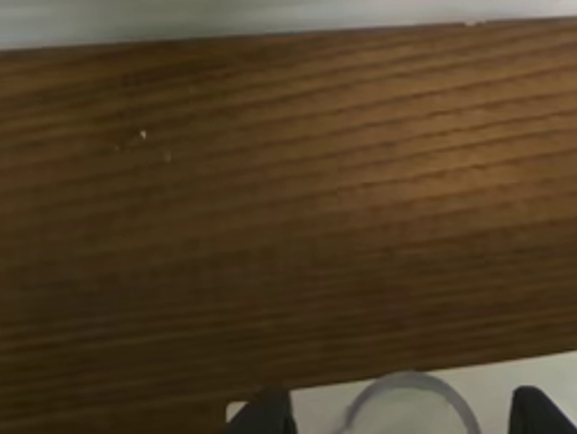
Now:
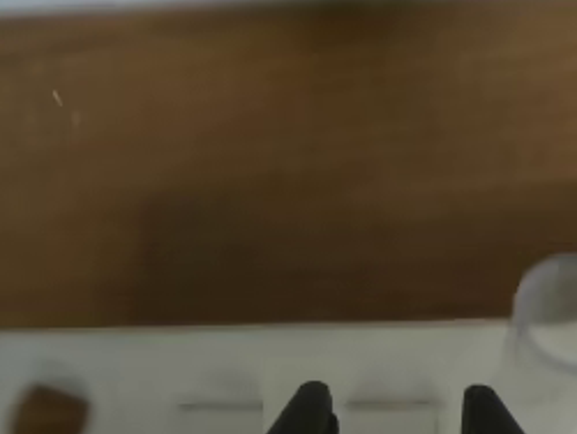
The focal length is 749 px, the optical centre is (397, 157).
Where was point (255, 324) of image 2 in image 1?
[394, 369]
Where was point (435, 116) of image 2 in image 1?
[546, 138]
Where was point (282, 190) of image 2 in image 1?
[401, 221]
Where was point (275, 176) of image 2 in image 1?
[391, 207]
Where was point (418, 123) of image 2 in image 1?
[531, 146]
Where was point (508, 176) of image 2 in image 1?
out of view
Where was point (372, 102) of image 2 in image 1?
[480, 126]
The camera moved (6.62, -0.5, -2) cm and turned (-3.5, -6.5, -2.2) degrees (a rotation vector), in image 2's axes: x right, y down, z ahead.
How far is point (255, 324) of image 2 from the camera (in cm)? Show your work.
In image 1: (394, 369)
Lens distortion: small
With the camera's turn undone = (394, 369) rotated by (3.5, 6.5, 2.2) degrees = (471, 323)
Parallax in x = 471 - 255 = 216 px
Pixels from centre = 471 - 397 = 74 px
Depth = (focal length * move right - pixels from centre * move ahead) / parallax = (749 * 6.62 - 74 * (-2)) / 216 = (4958.38 - (-148)) / 216 = 5106.38 / 216 = 23.6 cm
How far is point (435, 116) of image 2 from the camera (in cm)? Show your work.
In image 1: (546, 138)
Lens distortion: small
With the camera's turn undone = (546, 138) rotated by (3.5, 6.5, 2.2) degrees = (639, 98)
Parallax in x = 639 - 435 = 204 px
Pixels from centre = 639 - 397 = 242 px
Depth = (focal length * move right - pixels from centre * move ahead) / parallax = (749 * 6.62 - 242 * (-2)) / 204 = (4958.38 - (-484)) / 204 = 5442.38 / 204 = 26.7 cm
